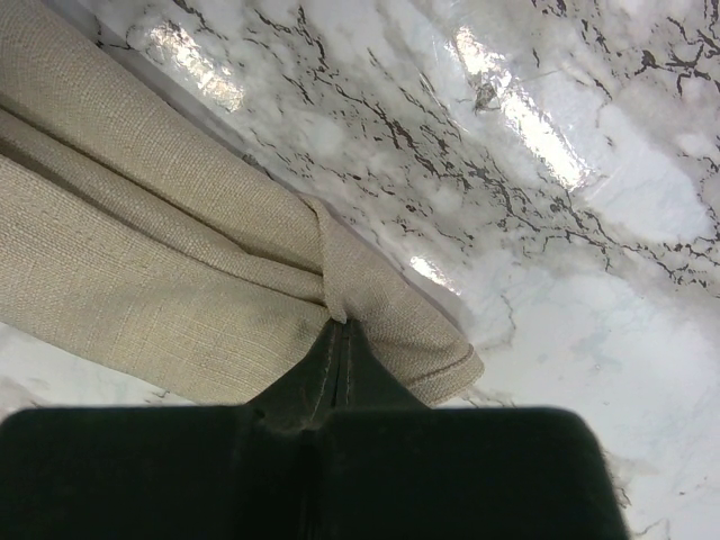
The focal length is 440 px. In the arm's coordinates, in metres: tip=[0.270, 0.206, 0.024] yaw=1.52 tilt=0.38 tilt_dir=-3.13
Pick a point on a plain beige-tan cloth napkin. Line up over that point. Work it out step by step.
Plain beige-tan cloth napkin: pixel (159, 259)
Spot straight below the gripper: (346, 310)
Offset right in the image ≈ -0.052 m
Offset up in the image ≈ 0.031 m
Image right, in the arm's axes = (cos(yaw), sin(yaw)) = (cos(1.52), sin(1.52)) = (0.051, 0.999)
Image up, in the arm's axes = (-sin(yaw), cos(yaw)) = (-0.999, 0.051)
Move = offset right · image right + offset up · image up = -0.052 · (0.051, 0.999) + 0.031 · (-0.999, 0.051) = (-0.034, -0.050) m
New position = tip + move = (0.270, 0.206) + (-0.034, -0.050) = (0.236, 0.156) m
Distance to move = √((-0.034)² + (-0.050)²) = 0.060 m
Already lined up (within 0.02 m)? 0.060 ≥ 0.02, so no
